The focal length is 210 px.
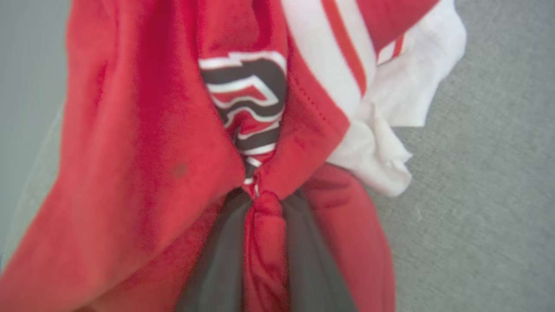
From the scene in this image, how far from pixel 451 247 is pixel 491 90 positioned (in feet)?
0.29

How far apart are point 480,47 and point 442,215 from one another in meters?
0.10

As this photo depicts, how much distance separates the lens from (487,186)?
0.11 metres

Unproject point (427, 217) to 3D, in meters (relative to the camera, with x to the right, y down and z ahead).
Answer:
(0.081, 0.036, 0.110)

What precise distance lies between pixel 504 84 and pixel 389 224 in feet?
0.34

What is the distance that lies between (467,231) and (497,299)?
43 mm

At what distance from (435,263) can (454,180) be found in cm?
4.6

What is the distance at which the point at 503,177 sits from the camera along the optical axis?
4.26 inches

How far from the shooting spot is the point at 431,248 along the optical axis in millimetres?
109

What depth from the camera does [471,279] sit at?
107 mm

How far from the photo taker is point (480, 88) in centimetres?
11.2

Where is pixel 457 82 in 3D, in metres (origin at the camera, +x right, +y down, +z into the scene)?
(0.100, -0.037, 0.113)

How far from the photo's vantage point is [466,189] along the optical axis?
0.11 metres

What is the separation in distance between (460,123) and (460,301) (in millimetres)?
97

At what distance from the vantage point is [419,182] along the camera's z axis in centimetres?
11.1

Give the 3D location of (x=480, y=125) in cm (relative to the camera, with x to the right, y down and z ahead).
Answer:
(11.2, -1.3, 11.1)

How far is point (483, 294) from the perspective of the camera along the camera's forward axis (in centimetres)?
10.6

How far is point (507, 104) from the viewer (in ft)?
0.36
